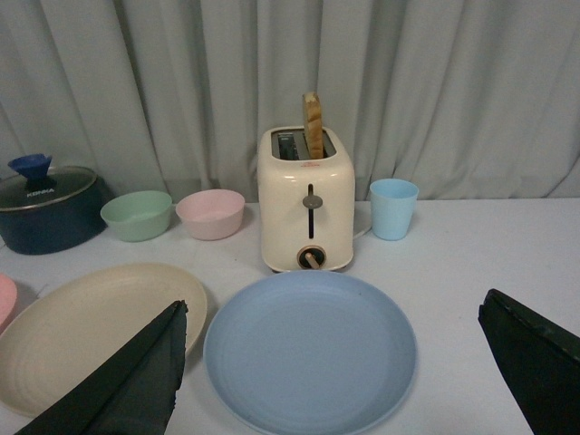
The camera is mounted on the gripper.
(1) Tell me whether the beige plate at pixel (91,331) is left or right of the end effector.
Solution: Left, no doubt.
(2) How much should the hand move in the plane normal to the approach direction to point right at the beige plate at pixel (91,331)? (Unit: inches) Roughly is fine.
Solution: Move the gripper 10 in left and 10 in down.
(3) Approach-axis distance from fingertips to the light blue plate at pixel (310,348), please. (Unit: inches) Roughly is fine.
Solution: Looks like 8 in.
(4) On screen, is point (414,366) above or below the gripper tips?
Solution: In the frame, point (414,366) is below the gripper tips.
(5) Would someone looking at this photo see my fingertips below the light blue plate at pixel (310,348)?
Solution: No.
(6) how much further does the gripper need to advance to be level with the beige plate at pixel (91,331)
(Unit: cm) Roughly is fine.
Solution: About 23 cm along the axis.
